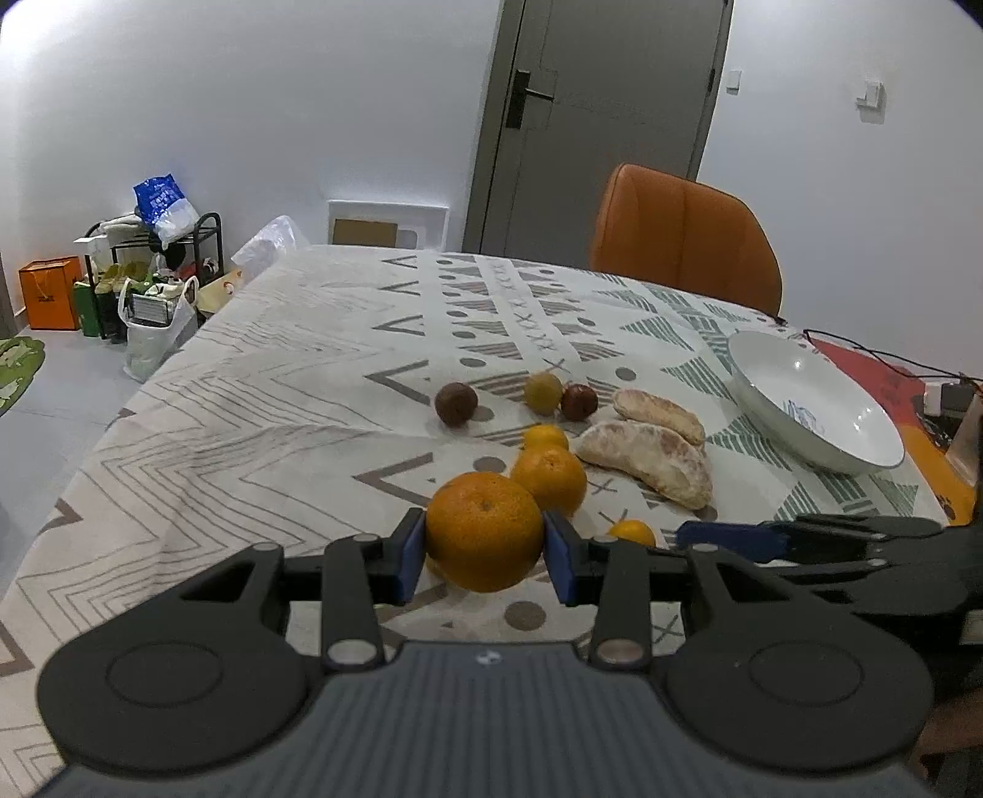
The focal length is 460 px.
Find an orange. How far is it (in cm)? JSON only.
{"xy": [483, 519], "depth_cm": 13.1}
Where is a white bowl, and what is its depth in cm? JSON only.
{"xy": [790, 389], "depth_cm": 39.6}
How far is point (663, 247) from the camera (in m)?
0.812
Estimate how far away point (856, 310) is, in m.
0.870
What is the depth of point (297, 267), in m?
0.451
